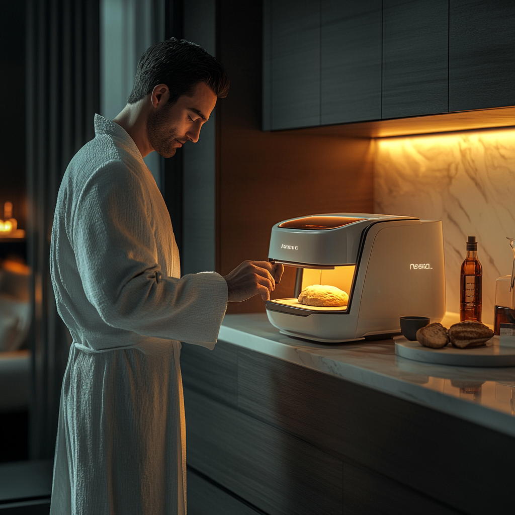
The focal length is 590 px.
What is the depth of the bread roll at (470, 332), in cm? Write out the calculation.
Edge pixels: (449, 338), (492, 330)
Real span ≈ 10.5 cm
Span in pixels = √((492 - 449)² + (338 - 330)²) = 44 px
Depth = focal length · real span / span in pixels = 590 · 10.5 / 44 = 140.8 cm
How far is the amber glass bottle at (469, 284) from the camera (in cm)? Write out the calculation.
Edge pixels: (471, 236), (470, 320)
Real span ≈ 25.6 cm
Span in pixels = √((471 - 470)² + (320 - 236)²) = 84 px
Depth = focal length · real span / span in pixels = 590 · 25.6 / 84 = 179.8 cm
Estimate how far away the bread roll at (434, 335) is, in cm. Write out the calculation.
Edge pixels: (416, 335), (448, 336)
Real span ≈ 7.6 cm
Span in pixels = √((448 - 416)² + (336 - 335)²) = 32 px
Depth = focal length · real span / span in pixels = 590 · 7.6 / 32 = 140.1 cm
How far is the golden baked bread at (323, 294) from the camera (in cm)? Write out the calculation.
Edge pixels: (299, 294), (348, 298)
Real span ≈ 13.6 cm
Span in pixels = √((348 - 299)² + (298 - 294)²) = 49 px
Depth = focal length · real span / span in pixels = 590 · 13.6 / 49 = 163.8 cm
